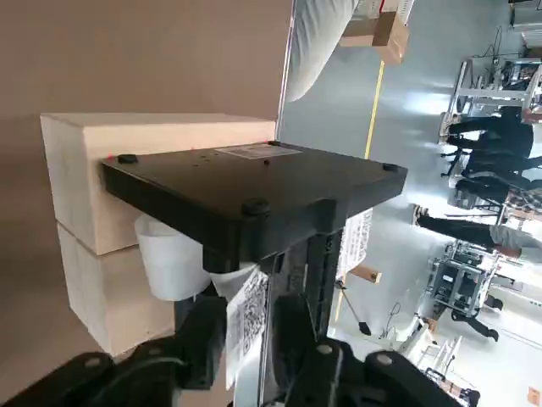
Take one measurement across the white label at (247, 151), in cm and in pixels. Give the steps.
Physical size ≈ 7.6 cm
Edges: (218, 151), (300, 151)
Size in the image = 300 - 218 = 82 px
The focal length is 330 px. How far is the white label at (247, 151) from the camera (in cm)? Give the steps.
Distance from the camera = focal length · physical size / size in the image = 330 · 7.6 / 82 = 30.6 cm
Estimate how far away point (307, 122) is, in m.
1.78
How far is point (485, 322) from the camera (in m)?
5.52
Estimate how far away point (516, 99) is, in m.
3.76
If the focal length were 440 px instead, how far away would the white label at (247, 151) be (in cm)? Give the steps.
Distance from the camera = focal length · physical size / size in the image = 440 · 7.6 / 82 = 40.8 cm
